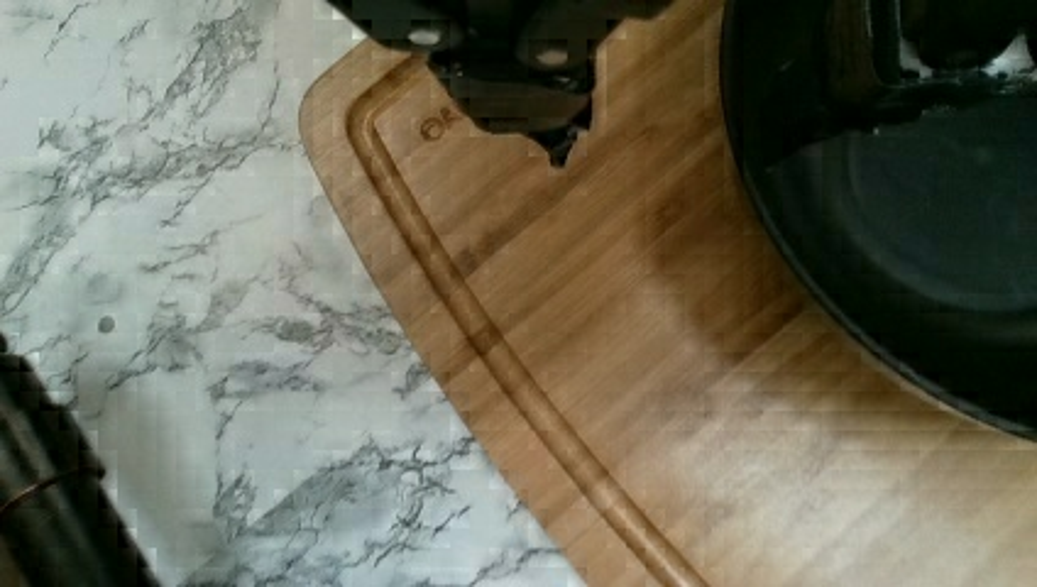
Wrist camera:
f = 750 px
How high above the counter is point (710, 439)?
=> 1.7 cm
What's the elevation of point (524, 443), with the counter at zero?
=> 1.7 cm
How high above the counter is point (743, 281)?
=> 1.7 cm
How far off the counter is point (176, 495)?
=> 0.0 cm
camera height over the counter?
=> 24.5 cm
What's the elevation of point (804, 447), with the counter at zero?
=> 1.6 cm
